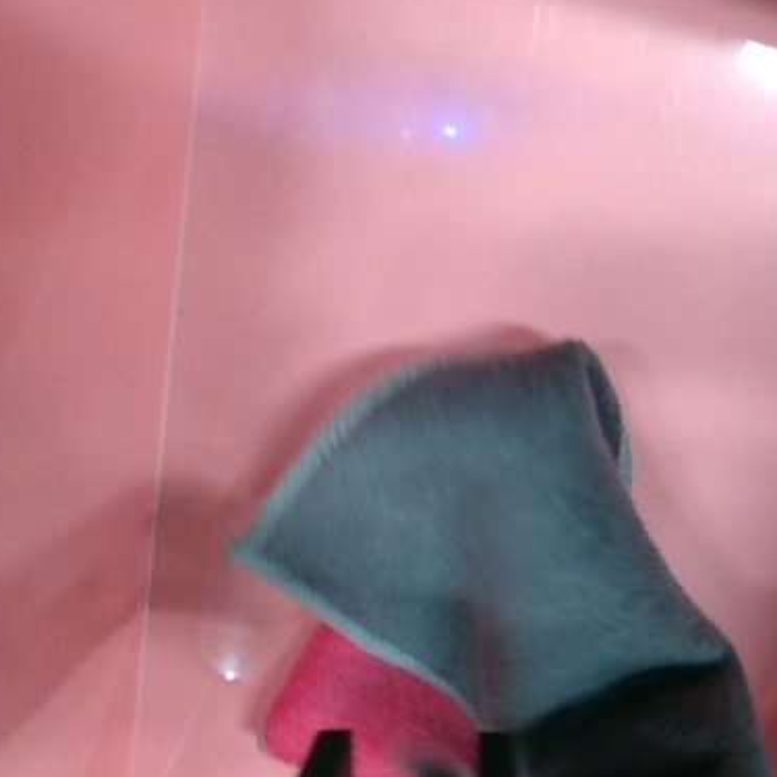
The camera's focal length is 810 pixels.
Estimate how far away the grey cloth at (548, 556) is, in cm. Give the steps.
Physical size ≈ 12.2 cm
Opposite edges: (349, 407), (750, 708)
Size in pixels = sqrt((750 - 349)^2 + (708 - 407)^2) = 501 px
Depth = focal length * physical size / size in pixels = 810 * 12.2 / 501 = 19.7 cm
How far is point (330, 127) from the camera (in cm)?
18.0
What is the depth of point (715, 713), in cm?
18.5
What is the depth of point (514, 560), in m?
0.189
